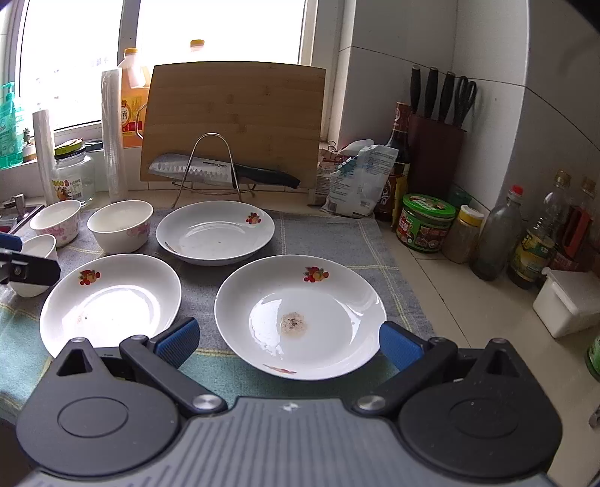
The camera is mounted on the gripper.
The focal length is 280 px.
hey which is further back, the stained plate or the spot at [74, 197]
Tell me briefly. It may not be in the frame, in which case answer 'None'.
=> The spot at [74, 197] is deeper.
